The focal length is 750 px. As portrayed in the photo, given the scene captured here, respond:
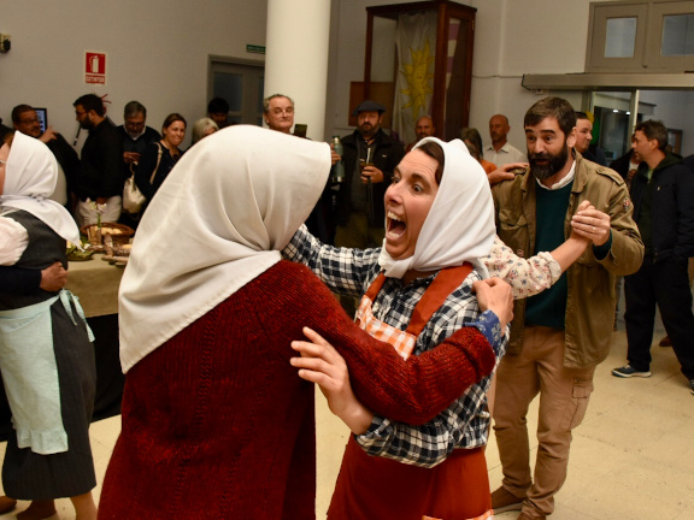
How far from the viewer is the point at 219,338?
134 centimetres

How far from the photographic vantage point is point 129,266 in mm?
1451

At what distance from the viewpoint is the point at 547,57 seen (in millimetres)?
8566

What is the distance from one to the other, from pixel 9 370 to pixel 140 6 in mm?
6444

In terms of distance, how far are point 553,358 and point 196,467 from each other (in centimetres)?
203

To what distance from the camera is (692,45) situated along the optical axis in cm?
776

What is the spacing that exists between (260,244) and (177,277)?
164 mm

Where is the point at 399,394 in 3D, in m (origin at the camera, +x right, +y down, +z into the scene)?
(0.10, 0.25, 1.42)

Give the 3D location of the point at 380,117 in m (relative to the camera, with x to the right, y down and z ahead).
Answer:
(0.28, -1.20, 6.28)

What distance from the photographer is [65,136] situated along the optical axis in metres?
7.91

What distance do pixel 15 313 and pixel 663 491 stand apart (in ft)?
10.4

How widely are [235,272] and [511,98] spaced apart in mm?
8082

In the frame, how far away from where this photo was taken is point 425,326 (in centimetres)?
176

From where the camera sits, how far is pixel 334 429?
4.37m

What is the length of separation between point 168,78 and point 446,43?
325 centimetres

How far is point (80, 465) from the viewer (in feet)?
9.61

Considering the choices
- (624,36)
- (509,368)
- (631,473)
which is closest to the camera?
(509,368)

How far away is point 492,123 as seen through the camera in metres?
7.62

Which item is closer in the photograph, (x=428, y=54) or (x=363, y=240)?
(x=363, y=240)

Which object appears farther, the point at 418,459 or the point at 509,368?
the point at 509,368

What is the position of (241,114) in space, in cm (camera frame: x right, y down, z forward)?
(-138, -190, 975)

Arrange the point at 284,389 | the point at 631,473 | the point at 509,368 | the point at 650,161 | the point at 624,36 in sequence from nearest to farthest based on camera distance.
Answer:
1. the point at 284,389
2. the point at 509,368
3. the point at 631,473
4. the point at 650,161
5. the point at 624,36

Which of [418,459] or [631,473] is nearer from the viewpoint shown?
[418,459]
